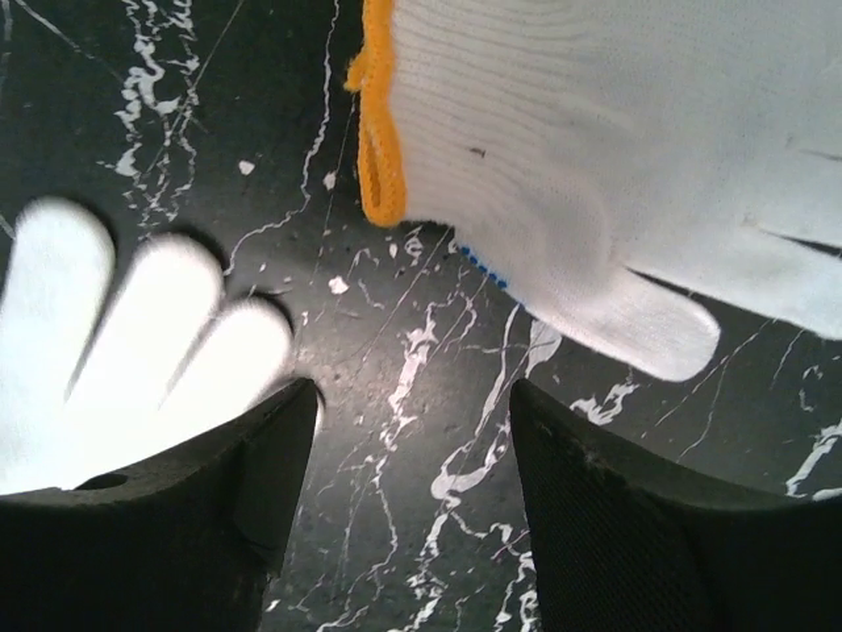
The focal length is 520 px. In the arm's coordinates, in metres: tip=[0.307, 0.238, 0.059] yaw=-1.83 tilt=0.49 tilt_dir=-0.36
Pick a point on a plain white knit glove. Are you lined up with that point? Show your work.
Plain white knit glove: at (179, 361)
Going straight down, the gripper lands at: (408, 329)
Offset right in the picture: about -0.085 m
Offset up in the picture: about -0.011 m
Picture right, in the arm's axes = (cos(yaw), sin(yaw)) = (cos(-1.83), sin(-1.83)) = (-0.256, -0.967)
Picture up, in the arm's axes = (-sin(yaw), cos(yaw)) = (0.967, -0.256)
Move = offset right * picture right + offset up * picture up = -0.085 * (-0.256, -0.967) + (-0.011) * (0.967, -0.256) = (0.011, 0.085) m
Target = tip + move = (0.307, 0.238) + (0.011, 0.085) = (0.318, 0.323) m
Distance to move = sqrt(0.011^2 + 0.085^2) = 0.086 m
Lined up (within 0.02 m)? 0.086 >= 0.02, so no
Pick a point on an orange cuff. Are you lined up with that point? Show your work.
Orange cuff: at (378, 161)
Going straight down, the gripper lands at: (408, 329)
Offset right in the picture: about -0.009 m
Offset up in the picture: about 0.063 m
Picture right, in the arm's axes = (cos(yaw), sin(yaw)) = (cos(-1.83), sin(-1.83)) = (-0.256, -0.967)
Picture up, in the arm's axes = (-sin(yaw), cos(yaw)) = (0.967, -0.256)
Move = offset right * picture right + offset up * picture up = -0.009 * (-0.256, -0.967) + 0.063 * (0.967, -0.256) = (0.063, -0.007) m
Target = tip + move = (0.307, 0.238) + (0.063, -0.007) = (0.370, 0.231) m
Distance to move = sqrt(0.063^2 + (-0.007)^2) = 0.063 m
Lined up (within 0.02 m)? 0.063 >= 0.02, so no
